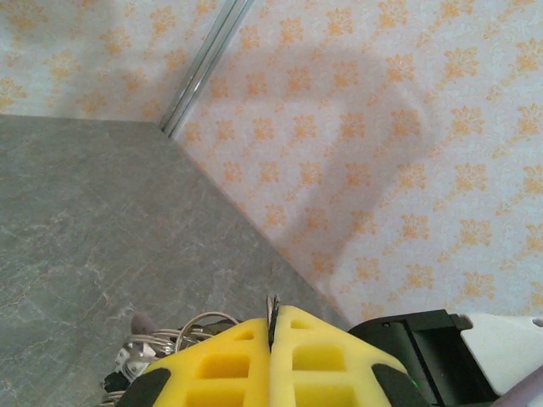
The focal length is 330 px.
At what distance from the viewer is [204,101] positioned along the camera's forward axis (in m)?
0.77

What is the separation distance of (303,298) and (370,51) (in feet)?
1.53

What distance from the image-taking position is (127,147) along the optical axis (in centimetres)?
64.1

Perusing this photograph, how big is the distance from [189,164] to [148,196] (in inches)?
7.12

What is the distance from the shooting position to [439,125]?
56.3 centimetres

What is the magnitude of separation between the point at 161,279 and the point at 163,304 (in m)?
0.04

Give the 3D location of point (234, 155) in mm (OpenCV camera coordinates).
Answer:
(-74, -110, 754)

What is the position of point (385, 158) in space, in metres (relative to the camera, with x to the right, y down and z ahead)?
(0.217, -0.085, 0.611)

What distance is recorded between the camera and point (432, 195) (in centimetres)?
58.6

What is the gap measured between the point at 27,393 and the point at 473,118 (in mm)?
670

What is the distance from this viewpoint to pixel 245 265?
0.59 metres

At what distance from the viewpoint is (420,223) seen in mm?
603

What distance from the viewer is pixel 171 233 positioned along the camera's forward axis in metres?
0.54

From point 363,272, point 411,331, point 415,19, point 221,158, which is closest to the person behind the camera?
point 411,331

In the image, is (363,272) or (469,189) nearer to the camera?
(469,189)

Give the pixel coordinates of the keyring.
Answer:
(272, 305)

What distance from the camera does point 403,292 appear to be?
63.7 centimetres

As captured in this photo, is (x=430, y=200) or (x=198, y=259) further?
(x=430, y=200)
